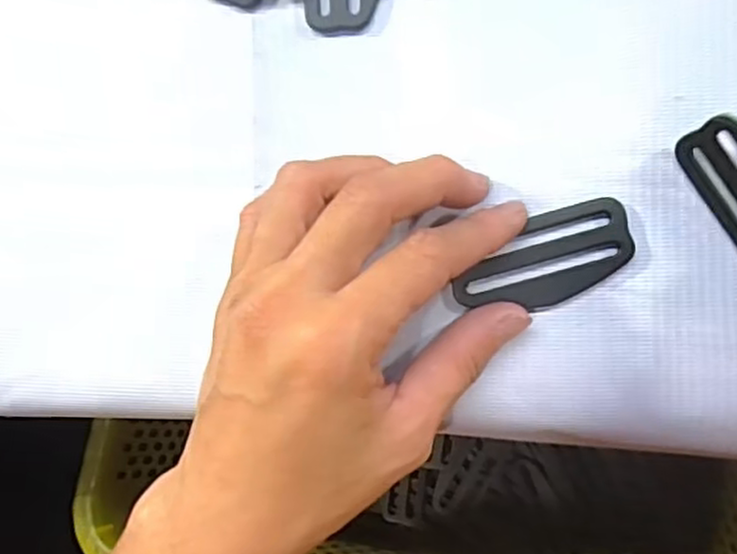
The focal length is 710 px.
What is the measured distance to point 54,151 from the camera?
466mm

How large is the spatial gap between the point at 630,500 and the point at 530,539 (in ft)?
0.196

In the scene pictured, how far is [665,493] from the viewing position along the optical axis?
384 mm

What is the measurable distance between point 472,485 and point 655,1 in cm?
27.5

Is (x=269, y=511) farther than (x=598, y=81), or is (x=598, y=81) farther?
(x=598, y=81)

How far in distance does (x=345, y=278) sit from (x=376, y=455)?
0.052 m

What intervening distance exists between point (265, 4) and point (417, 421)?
0.488ft

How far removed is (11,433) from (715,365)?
554mm

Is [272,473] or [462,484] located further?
[462,484]

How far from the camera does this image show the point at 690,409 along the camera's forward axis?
0.223 metres

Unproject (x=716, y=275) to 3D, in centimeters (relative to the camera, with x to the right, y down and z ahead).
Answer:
(11.1, 0.0, 22.1)

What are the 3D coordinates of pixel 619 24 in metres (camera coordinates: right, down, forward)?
(0.081, -0.081, 0.225)

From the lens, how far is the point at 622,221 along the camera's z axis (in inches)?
8.78

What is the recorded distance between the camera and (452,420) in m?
0.237

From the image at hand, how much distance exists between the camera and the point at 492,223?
214 mm

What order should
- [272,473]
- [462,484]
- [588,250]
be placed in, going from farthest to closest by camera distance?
[462,484]
[588,250]
[272,473]

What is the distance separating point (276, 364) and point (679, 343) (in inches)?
5.06

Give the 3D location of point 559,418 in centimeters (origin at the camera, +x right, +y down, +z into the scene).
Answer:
(6.3, 4.7, 23.1)

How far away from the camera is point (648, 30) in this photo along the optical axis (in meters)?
0.223

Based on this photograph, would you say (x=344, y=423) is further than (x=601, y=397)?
No

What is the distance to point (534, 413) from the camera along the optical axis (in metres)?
0.232

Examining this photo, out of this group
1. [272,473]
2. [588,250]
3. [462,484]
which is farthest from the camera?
[462,484]

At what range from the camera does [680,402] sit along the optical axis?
22.3 centimetres
